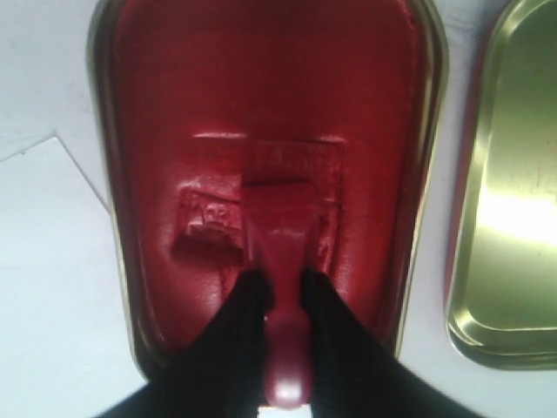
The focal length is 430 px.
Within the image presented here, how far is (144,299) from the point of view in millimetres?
126

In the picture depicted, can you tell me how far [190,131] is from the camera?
0.106m

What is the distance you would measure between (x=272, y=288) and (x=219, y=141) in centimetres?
3.8

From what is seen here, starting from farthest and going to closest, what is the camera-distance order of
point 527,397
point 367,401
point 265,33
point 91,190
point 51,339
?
point 527,397
point 51,339
point 91,190
point 265,33
point 367,401

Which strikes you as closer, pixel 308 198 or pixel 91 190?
pixel 308 198

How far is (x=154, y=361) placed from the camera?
5.25 inches

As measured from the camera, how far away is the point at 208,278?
0.391 ft

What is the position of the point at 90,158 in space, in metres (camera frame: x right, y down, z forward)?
(-0.052, -0.009, 0.121)

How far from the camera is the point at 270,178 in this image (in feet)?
0.357

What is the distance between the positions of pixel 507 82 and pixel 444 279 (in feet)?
0.215

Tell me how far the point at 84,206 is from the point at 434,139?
102 millimetres

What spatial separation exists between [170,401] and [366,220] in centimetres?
7.0

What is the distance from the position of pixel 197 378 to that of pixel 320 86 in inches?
2.69

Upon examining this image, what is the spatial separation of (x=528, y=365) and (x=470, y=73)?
11.2 cm

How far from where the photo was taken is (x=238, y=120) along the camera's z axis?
10.5 centimetres

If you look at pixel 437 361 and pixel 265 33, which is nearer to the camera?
pixel 265 33

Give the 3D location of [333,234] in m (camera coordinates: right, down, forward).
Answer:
(0.015, 0.012, 0.115)

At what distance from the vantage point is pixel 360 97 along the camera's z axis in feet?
0.341

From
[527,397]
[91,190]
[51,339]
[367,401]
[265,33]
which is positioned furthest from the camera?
[527,397]

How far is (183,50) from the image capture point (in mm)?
99

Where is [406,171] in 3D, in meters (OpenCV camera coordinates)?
(0.034, -0.005, 0.112)

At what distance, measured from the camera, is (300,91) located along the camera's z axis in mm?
103

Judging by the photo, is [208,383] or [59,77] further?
[59,77]
